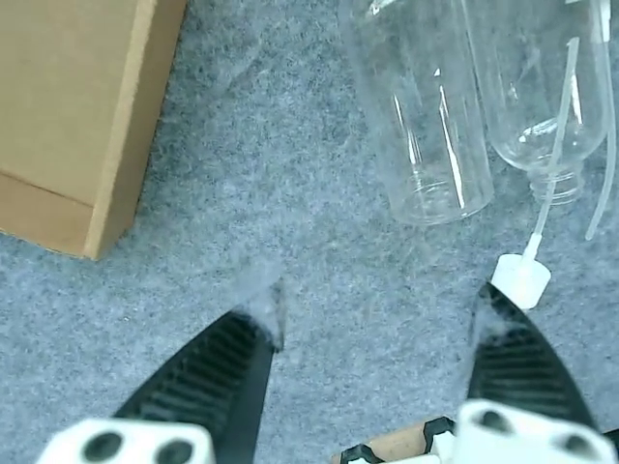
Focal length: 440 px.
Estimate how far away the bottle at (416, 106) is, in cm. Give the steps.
Actual span: about 4.6 cm
Endpoints: (366, 116), (477, 95)
Span in the image = sqrt((477 - 366)^2 + (116 - 95)^2) = 113 px
Distance = focal length * actual span / span in the image = 440 * 4.6 / 113 = 17.9 cm
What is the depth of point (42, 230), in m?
0.18
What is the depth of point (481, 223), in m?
0.20
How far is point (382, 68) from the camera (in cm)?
18.1
